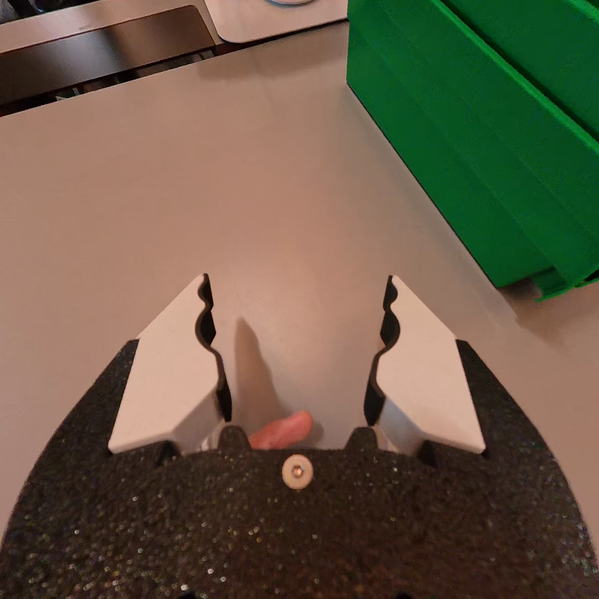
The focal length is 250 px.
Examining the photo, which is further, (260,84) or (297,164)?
(260,84)

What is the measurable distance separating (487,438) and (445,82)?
0.678 feet

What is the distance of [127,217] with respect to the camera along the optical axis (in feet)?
0.734

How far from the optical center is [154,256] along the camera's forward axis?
0.692ft

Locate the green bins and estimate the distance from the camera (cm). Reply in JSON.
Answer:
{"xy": [470, 146], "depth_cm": 16.4}

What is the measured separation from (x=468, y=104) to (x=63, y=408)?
12.97 inches

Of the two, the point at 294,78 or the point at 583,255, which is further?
the point at 294,78

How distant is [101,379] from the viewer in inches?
2.88

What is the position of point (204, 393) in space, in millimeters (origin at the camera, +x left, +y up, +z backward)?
(26, -26, -69)

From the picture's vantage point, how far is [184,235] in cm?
21.7

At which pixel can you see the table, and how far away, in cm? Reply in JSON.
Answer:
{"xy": [194, 210], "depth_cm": 22.5}

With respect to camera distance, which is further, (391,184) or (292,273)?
(391,184)

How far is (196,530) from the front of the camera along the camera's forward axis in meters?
0.043

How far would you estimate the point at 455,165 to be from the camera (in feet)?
0.599

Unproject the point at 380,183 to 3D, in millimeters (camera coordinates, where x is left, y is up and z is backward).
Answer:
(-74, 107, -230)

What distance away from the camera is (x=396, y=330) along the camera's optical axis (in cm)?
9.5

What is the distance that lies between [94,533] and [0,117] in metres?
0.429

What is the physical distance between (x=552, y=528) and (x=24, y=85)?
0.513m

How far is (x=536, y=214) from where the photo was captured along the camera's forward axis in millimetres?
142
